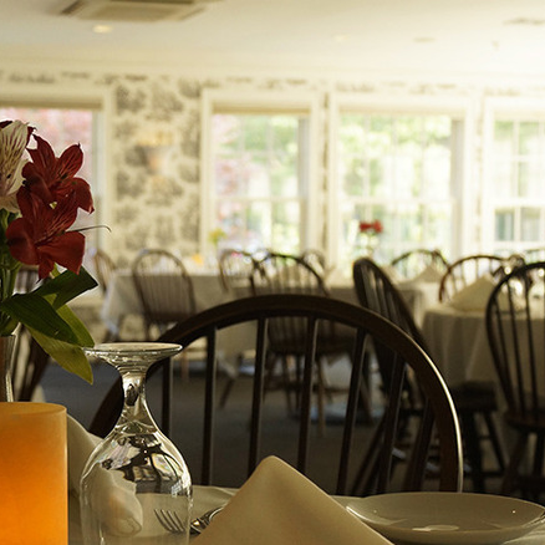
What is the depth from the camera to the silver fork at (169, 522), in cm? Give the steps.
Edge pixels: (154, 514), (188, 526)
True span across the view ≈ 2.7 cm
Span in pixels = √((188 − 154)² + (526 − 514)²) = 36 px
Focal length ≈ 1040 px
Depth = focal length × true span / span in pixels = 1040 × 2.7 / 36 = 78.0 cm
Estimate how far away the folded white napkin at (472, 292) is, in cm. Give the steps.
Edge pixels: (456, 310), (496, 281)
True span across the view ≈ 17.2 cm
Span in pixels = √((496 − 456)² + (310 − 281)²) = 49 px
Depth = focal length × true span / span in pixels = 1040 × 17.2 / 49 = 365.1 cm
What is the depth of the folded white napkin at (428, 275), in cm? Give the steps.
Edge pixels: (412, 280), (444, 270)
True span across the view ≈ 18.3 cm
Span in pixels = √((444 − 412)² + (280 − 270)²) = 34 px
Depth = focal length × true span / span in pixels = 1040 × 18.3 / 34 = 559.8 cm
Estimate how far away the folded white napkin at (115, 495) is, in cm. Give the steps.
Edge pixels: (67, 418), (91, 535)
True span across the view ≈ 8.6 cm
Span in pixels = √((91 − 67)² + (535 − 418)²) = 119 px
Depth = focal length × true span / span in pixels = 1040 × 8.6 / 119 = 75.2 cm
